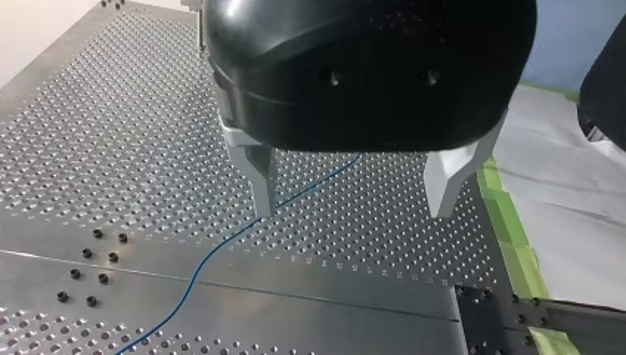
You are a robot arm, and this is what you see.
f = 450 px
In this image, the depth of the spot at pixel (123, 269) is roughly 0.512 m.
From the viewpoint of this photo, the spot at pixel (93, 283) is 0.493 m away.
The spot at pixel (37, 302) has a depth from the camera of 0.465 m.
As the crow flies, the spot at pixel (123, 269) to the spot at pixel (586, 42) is 1.277 m.
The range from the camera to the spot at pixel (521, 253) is 0.650 m.
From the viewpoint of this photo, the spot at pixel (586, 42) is 1.213 m away.
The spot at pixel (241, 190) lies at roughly 0.641 m from the camera.
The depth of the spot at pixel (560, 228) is 0.712 m.
